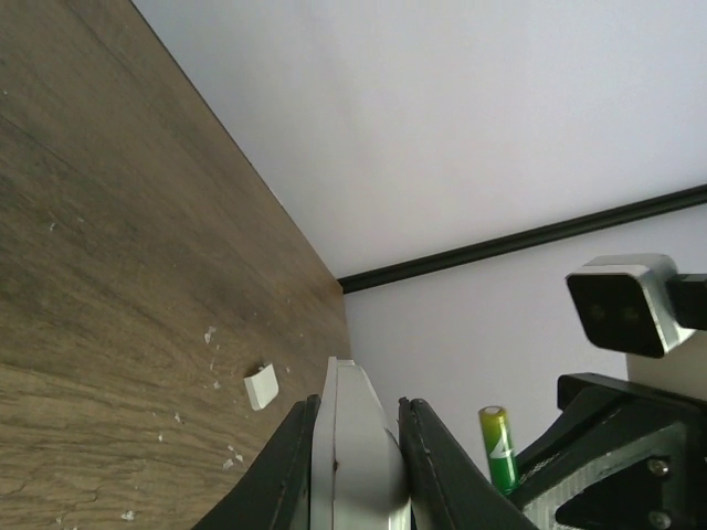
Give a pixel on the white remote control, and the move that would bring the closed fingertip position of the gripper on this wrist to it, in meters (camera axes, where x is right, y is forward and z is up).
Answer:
(354, 453), offset (-0.001, -0.026, 0.005)

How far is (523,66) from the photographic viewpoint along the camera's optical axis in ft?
1.909

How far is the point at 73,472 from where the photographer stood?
0.230 metres

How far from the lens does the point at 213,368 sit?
1.272 feet

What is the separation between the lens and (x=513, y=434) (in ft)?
2.566

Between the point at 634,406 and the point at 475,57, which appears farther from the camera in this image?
the point at 475,57

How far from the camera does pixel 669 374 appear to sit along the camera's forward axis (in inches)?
7.79

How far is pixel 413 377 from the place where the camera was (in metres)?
0.877

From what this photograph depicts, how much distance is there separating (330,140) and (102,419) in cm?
49.4

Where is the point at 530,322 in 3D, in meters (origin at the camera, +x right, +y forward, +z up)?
(0.347, 0.868, -0.109)

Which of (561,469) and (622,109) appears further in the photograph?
(622,109)

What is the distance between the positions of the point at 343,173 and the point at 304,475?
26.58 inches

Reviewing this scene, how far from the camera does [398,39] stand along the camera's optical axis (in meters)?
0.523

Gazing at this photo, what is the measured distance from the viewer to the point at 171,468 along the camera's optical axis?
302 mm

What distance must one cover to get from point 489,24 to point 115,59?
0.417m

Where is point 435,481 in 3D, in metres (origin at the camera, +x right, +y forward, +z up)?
(0.011, 0.061, -0.030)

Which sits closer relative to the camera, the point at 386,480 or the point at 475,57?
the point at 386,480

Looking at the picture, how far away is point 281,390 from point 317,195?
1.178ft
